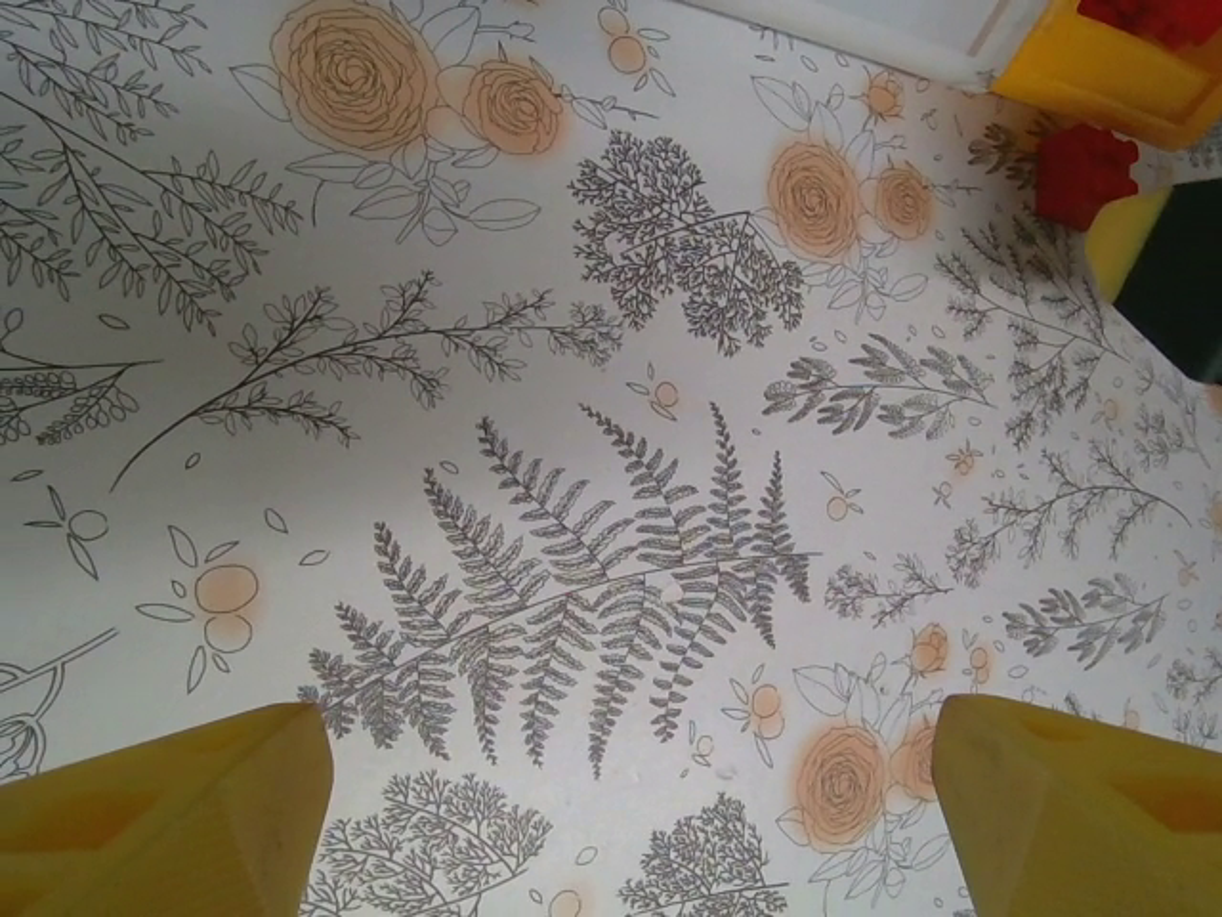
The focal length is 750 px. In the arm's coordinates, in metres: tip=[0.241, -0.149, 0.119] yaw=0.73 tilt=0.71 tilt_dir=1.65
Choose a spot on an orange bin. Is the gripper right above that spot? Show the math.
Orange bin: at (1119, 73)
Spot straight below the gripper: (436, 633)
Offset right in the picture ≈ 0.231 m
Offset up in the picture ≈ 0.184 m
Picture right, in the arm's axes = (cos(yaw), sin(yaw)) = (cos(0.73), sin(0.73)) = (0.745, 0.667)
Picture up, in the arm's axes = (-sin(yaw), cos(yaw)) = (-0.667, 0.745)
Move = offset right × picture right + offset up × picture up = 0.231 × (0.745, 0.667) + 0.184 × (-0.667, 0.745) = (0.049, 0.291) m
New position = tip + move = (0.241, -0.149) + (0.049, 0.291) = (0.290, 0.142) m
Length of the move = √(0.049² + 0.291²) = 0.295 m
Lined up (within 0.02 m)? 0.295 ≥ 0.02, so no
